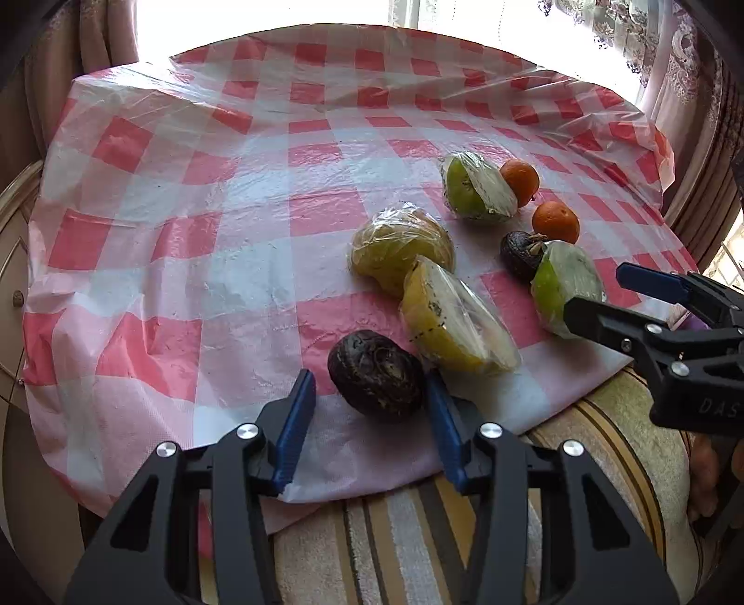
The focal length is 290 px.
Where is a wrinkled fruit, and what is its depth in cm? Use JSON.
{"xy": [378, 377], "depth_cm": 10.2}
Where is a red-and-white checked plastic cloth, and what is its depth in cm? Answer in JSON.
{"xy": [208, 187], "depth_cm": 22.8}
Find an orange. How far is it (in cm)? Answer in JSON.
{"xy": [554, 219], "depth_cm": 17.8}
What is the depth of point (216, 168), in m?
0.248
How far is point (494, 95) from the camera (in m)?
0.443
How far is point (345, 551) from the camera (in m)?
0.083
